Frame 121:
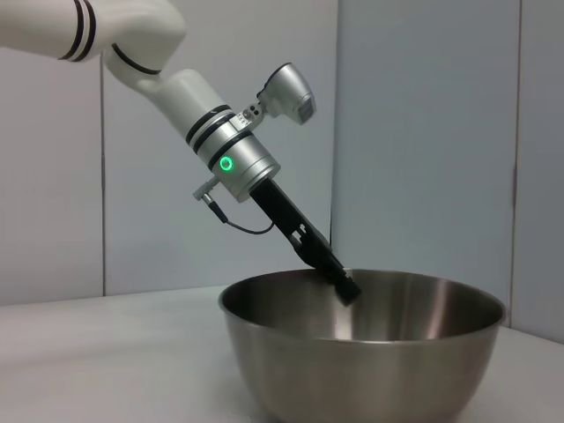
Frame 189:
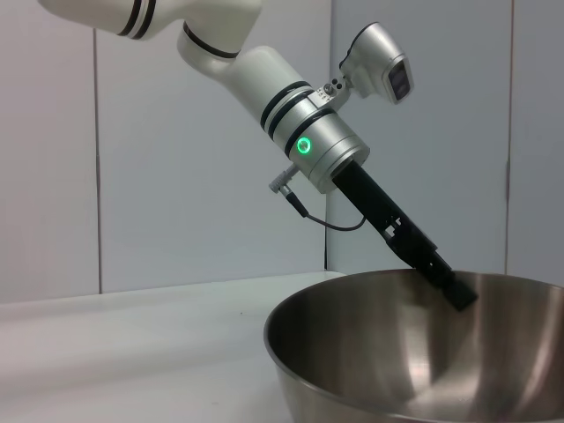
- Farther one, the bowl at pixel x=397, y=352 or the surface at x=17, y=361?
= surface at x=17, y=361
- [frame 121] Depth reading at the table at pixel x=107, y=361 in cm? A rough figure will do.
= 54
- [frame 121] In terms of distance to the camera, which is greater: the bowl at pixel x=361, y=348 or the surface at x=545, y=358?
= surface at x=545, y=358
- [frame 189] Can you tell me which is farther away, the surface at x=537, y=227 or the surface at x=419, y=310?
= surface at x=537, y=227
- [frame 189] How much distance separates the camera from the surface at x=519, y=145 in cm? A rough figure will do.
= 67
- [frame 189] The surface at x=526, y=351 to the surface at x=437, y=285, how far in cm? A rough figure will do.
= 8
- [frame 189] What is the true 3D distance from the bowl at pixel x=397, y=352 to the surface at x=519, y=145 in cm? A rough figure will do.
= 38
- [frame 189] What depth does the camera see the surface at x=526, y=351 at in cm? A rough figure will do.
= 38
